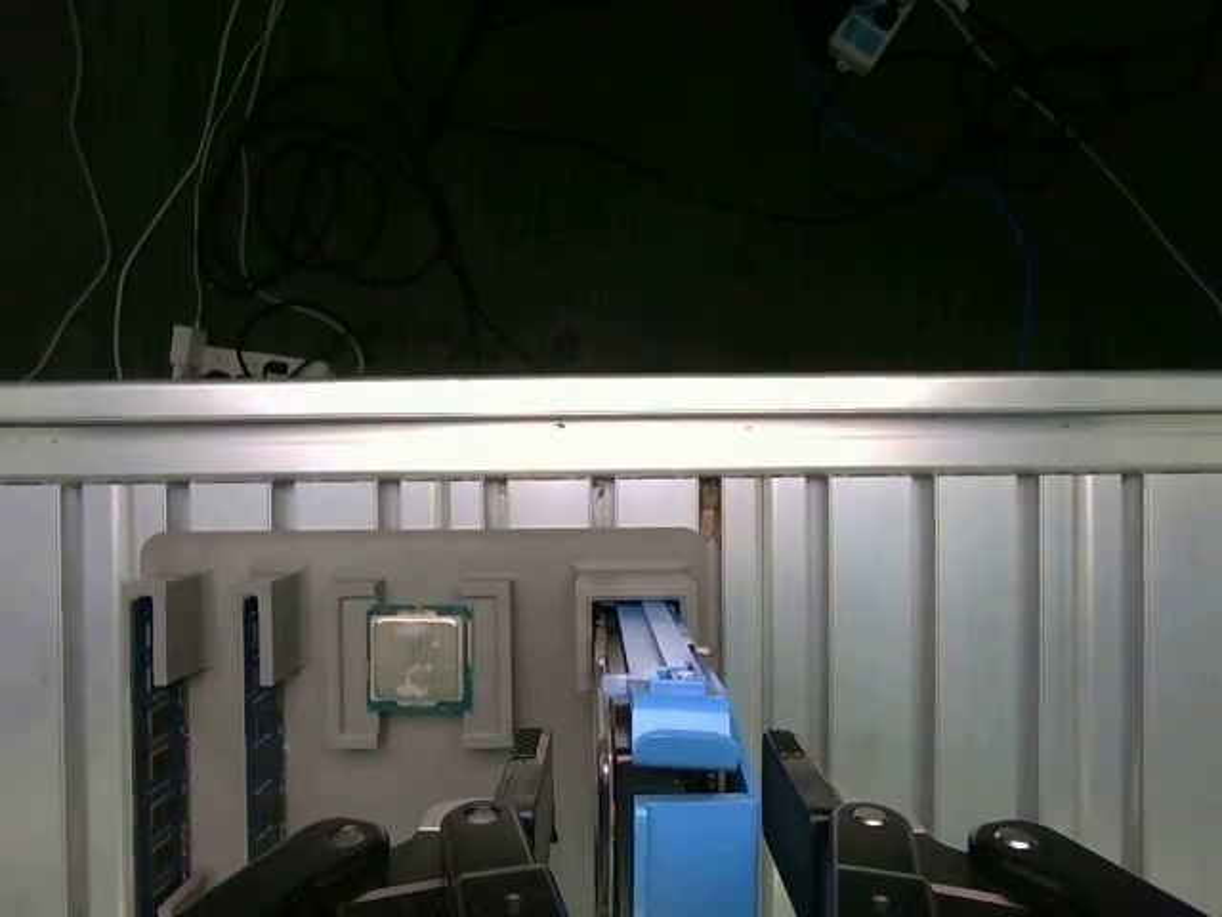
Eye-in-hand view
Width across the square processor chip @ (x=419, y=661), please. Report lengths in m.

Maybe 0.035 m.

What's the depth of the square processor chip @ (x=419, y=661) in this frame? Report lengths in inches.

It's about 10.3 in away.

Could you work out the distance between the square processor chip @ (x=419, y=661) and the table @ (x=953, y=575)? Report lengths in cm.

Approximately 19.8 cm.

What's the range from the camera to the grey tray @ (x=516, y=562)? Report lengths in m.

0.272 m.

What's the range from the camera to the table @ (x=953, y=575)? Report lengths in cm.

About 28.2 cm from the camera.

